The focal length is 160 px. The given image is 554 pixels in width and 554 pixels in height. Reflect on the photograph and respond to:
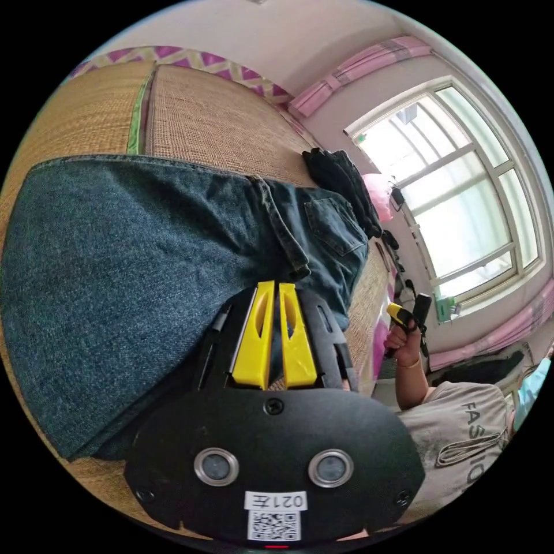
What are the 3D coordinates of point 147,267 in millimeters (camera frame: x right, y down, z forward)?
(-107, -10, 105)

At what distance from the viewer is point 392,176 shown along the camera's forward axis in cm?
123.7

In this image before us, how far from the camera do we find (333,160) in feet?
1.558

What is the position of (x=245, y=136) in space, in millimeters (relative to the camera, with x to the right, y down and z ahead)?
(-92, -382, 325)

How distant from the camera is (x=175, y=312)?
0.372ft

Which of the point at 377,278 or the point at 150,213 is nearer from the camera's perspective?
the point at 150,213

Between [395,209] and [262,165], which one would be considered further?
[395,209]

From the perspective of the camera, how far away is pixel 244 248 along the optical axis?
0.186 metres

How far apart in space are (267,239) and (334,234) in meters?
0.156

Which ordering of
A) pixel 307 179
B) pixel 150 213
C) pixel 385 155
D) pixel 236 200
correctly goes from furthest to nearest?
pixel 385 155
pixel 307 179
pixel 236 200
pixel 150 213

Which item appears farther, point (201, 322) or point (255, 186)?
point (255, 186)

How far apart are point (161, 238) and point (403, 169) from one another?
6.650 ft

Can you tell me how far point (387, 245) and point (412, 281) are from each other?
532mm

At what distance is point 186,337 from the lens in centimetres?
11.4

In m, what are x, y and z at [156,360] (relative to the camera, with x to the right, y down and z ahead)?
(-0.092, 0.059, 0.091)

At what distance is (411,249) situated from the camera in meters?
1.249

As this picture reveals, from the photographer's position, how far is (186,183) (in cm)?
14.2

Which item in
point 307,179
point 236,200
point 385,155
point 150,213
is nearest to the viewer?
point 150,213

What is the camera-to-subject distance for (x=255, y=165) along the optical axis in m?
0.294

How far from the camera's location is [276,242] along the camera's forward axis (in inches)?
8.33

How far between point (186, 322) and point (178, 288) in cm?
3.0

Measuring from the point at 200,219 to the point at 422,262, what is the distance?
1.828m

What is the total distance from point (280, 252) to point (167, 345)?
16.6 centimetres
